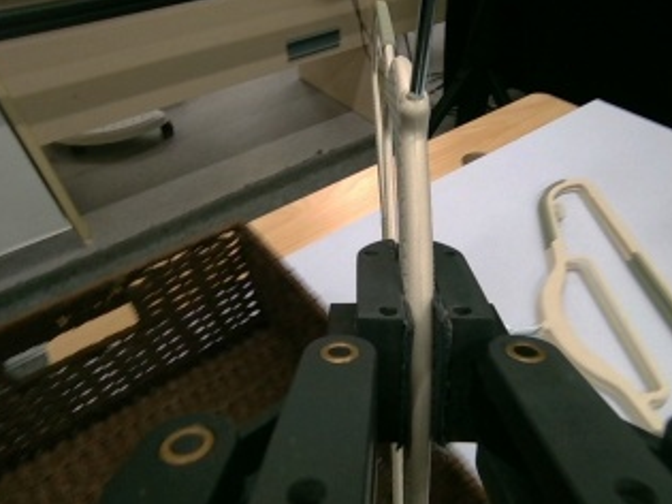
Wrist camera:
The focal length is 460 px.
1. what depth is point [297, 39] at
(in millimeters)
about 1504 mm
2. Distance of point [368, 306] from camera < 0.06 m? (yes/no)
no
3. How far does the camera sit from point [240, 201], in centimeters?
about 155.0 cm
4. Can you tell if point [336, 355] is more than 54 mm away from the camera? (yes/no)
yes
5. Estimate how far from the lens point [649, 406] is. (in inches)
about 13.4 in
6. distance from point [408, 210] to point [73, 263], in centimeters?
about 148.5 cm
